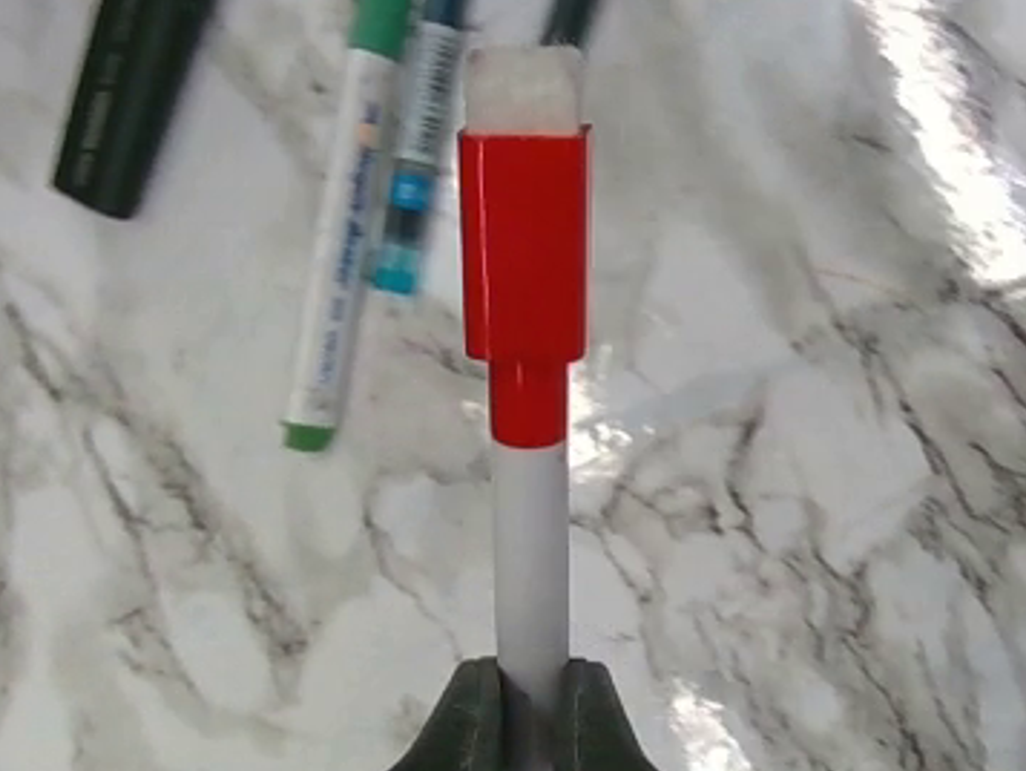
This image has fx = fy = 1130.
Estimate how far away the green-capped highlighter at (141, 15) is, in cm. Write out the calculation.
Actual size ≈ 2.4 cm
Edge pixels: (102, 3), (203, 36)
Apparent size = sqrt((203 - 102)^2 + (36 - 3)^2) = 106 px
Distance = focal length * actual size / apparent size = 1130 * 2.4 / 106 = 25.6 cm
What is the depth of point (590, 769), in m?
0.10
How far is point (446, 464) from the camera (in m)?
0.27
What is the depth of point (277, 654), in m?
0.29
